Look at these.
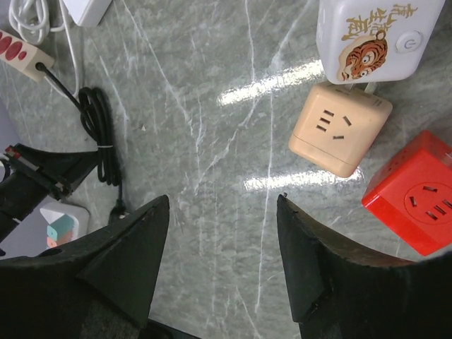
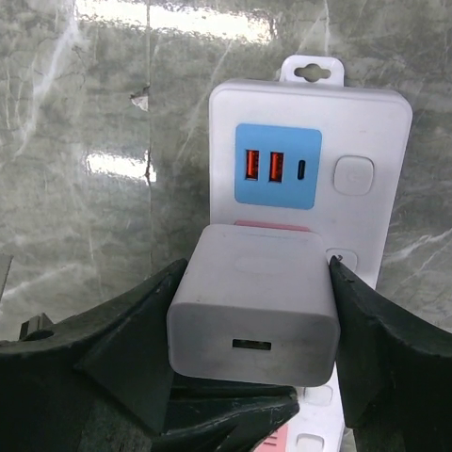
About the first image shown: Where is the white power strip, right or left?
left
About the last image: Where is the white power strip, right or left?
right
